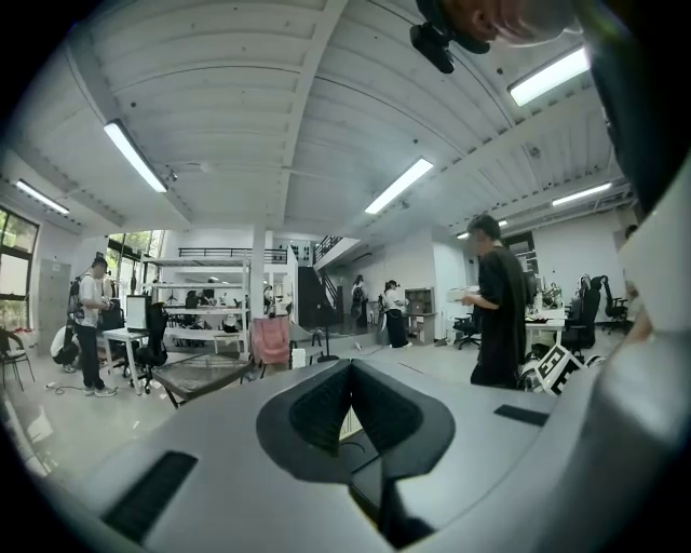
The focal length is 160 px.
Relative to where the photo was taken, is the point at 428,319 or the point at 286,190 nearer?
the point at 286,190

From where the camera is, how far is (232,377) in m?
0.971

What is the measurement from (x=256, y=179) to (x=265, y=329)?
245.9 cm

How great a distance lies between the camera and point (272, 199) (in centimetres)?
255.2

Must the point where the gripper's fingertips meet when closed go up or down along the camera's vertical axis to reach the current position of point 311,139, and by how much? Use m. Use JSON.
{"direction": "up", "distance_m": 1.620}

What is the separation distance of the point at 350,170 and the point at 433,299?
10.621ft

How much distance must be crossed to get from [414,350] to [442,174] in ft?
10.865

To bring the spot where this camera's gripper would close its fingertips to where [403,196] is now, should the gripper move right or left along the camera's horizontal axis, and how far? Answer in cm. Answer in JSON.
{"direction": "right", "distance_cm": 94.1}

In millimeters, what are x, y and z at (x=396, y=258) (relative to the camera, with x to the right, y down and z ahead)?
(1380, -609, 4678)

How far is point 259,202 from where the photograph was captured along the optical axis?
8.482 ft

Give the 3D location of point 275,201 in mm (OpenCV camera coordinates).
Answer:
(-1320, -1397, 2620)

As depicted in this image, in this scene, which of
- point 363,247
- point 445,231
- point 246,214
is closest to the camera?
point 246,214

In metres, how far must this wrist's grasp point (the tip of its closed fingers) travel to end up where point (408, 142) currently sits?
2.280

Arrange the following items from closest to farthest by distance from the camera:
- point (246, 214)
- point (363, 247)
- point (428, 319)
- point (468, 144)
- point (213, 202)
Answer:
point (468, 144) < point (213, 202) < point (246, 214) < point (428, 319) < point (363, 247)

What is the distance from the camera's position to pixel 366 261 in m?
5.784

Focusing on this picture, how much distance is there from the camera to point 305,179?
2.163 metres

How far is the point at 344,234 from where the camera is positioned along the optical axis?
384.9cm

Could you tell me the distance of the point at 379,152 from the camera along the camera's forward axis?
170.9 cm

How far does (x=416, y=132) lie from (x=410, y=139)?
116 millimetres

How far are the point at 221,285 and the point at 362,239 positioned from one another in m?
3.218

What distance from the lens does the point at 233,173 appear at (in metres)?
1.768

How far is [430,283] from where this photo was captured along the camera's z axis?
147.29 inches

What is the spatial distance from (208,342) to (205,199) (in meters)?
2.760

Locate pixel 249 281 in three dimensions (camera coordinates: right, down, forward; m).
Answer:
(-1.926, 0.038, 2.874)

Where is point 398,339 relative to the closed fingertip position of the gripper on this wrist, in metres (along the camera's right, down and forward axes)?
(1.115, 1.328, 3.425)

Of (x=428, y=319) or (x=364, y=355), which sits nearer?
(x=364, y=355)

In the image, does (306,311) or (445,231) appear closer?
(445,231)
